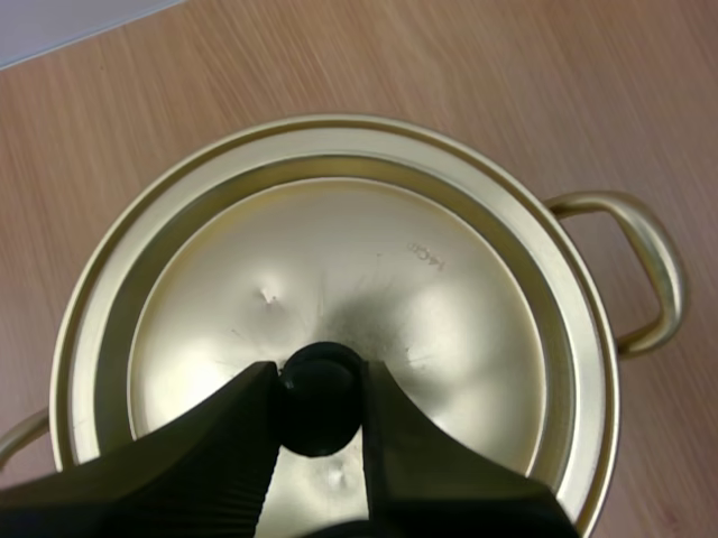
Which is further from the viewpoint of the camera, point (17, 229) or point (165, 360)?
point (17, 229)

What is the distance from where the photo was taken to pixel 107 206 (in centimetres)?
22.5

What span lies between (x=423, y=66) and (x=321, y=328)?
0.495 ft

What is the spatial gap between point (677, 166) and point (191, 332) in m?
0.23

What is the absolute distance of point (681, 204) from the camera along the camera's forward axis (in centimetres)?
21.0

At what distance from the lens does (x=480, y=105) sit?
0.22 m

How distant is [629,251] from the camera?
0.21 meters

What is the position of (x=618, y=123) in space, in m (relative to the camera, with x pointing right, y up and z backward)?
(0.125, 0.072, -0.215)

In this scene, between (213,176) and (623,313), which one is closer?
(213,176)

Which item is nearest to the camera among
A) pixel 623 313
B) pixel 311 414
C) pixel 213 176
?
pixel 311 414

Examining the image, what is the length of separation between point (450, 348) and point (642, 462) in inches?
5.16

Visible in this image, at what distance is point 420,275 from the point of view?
0.480ft

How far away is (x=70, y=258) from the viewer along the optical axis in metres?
0.22

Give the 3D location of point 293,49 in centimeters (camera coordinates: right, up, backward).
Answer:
(-3.8, 11.4, -22.7)

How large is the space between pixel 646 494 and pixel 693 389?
0.05m

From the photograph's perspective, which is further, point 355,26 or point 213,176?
point 355,26

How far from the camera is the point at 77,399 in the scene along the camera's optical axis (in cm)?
13.9

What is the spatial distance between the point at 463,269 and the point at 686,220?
0.458 ft

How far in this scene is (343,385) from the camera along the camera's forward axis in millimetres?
114

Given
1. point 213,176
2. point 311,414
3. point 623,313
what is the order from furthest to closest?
1. point 623,313
2. point 213,176
3. point 311,414

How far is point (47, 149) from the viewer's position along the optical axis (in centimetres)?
22.9

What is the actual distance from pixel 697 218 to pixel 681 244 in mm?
15

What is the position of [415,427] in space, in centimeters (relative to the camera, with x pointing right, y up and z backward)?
(0.9, -2.9, -7.8)
